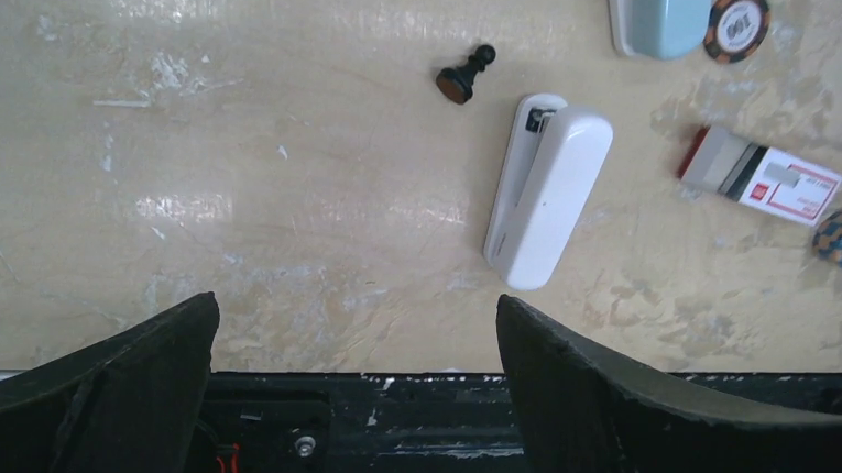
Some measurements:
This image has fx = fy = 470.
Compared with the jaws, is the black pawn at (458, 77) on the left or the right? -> Right, judging by the image.
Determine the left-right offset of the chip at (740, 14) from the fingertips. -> It's 21.1 cm right.
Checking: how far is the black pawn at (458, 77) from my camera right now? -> Maybe 23.6 cm.
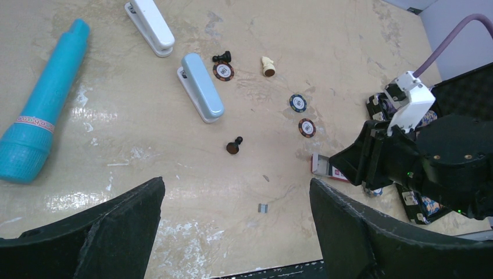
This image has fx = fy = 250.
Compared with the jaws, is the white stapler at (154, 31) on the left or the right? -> Left, judging by the image.
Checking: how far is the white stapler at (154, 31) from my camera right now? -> Maybe 37.4 cm.
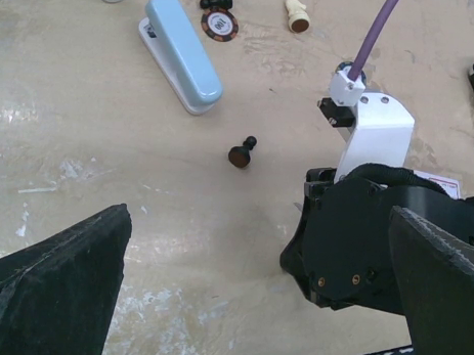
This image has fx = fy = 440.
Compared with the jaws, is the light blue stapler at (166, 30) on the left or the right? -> Left, judging by the image.
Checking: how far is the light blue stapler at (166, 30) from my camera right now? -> Maybe 37.5 cm.
